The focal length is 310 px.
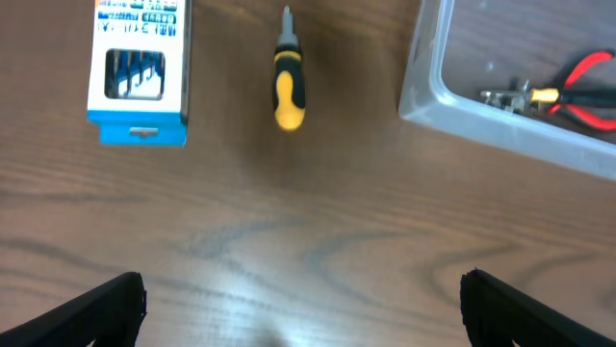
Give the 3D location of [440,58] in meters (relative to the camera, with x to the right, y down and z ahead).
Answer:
(0.088, -0.079, 0.212)

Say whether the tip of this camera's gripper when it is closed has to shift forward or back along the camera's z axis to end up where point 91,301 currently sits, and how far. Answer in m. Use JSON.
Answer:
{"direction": "back", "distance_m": 0.023}

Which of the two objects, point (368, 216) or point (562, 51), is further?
point (562, 51)

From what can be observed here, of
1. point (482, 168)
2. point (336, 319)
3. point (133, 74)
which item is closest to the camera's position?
point (133, 74)

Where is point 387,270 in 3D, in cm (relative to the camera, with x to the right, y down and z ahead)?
(7.3, 9.2, 29.8)

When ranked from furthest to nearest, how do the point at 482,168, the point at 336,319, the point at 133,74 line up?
the point at 482,168, the point at 336,319, the point at 133,74

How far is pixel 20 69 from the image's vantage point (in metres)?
0.28

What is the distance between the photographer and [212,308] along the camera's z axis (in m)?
0.28

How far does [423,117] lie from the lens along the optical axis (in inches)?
10.93

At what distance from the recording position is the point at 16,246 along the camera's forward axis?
0.27 meters

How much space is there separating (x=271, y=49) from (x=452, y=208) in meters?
0.24

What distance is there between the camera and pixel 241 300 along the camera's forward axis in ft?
0.93

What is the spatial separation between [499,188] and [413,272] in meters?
0.12

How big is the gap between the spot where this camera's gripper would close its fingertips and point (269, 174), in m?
0.20

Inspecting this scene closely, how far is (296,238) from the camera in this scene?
0.29 m

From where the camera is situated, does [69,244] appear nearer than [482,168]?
Yes

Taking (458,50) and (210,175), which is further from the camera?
(458,50)

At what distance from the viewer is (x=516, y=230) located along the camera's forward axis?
314 mm

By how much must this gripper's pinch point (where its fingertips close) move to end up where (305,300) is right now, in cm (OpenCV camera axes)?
(-0.4, 8.3, 19.4)

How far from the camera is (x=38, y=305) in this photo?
0.875 ft

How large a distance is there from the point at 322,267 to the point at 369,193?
82 millimetres

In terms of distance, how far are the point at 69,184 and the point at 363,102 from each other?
279 millimetres

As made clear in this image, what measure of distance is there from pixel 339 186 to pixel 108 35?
0.24 m

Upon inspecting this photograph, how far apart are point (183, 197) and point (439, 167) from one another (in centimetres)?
24.7

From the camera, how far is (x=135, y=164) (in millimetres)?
281

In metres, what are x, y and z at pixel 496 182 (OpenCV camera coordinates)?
(0.188, 0.009, 0.315)

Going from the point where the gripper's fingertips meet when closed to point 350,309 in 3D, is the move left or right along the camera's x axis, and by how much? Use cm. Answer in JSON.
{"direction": "right", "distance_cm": 3.9}
